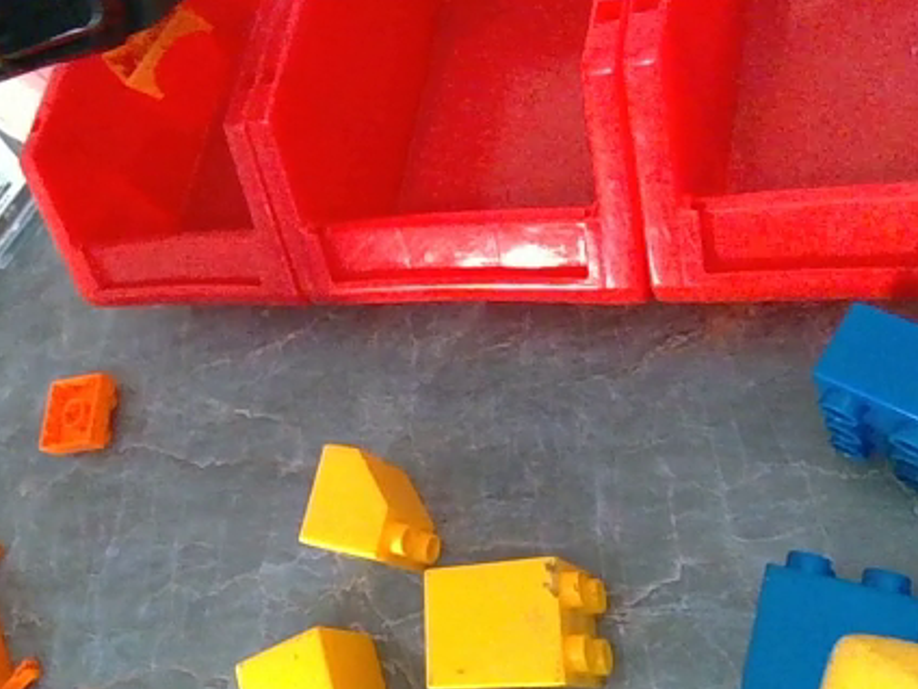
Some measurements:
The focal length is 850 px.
**With respect to the picture, does the red tray at 408,126 head down or up to reach the yellow cube at 507,625?**
Down

**To bring the red tray at 408,126 to the blue brick at 908,393, is the motion to the right or to the left in the image?**
Right

**If the gripper moves 6.2 inches straight forward, do its fingertips undershoot the position level with the red tray at 408,126?**
Yes

**Relative to the yellow cube at 507,625, is the gripper positioned on the left or the right in this image?**
Left

**Compared with the yellow cube at 507,625, is the red tray at 408,126 closer to the camera or farther from it?**
Farther

**To get the red tray at 408,126 to the blue brick at 908,393, which way does it have to go in the frame: down or up?**
Down

**Is the red tray at 408,126 a place that the blue brick at 908,393 reaches by moving closer to the camera or farther from the camera?**
Farther

